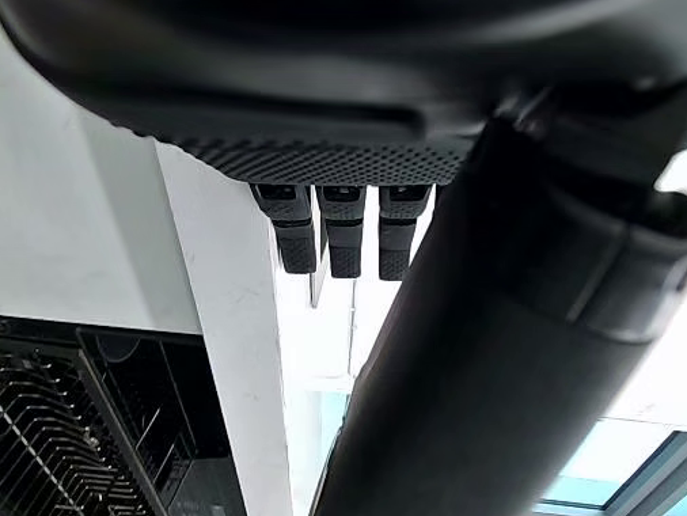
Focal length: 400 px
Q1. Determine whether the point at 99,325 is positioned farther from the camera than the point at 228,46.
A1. Yes.

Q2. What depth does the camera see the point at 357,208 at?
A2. About 135 millimetres.

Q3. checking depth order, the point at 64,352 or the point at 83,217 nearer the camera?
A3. The point at 83,217.

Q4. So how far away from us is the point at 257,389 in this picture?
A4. About 238 millimetres.

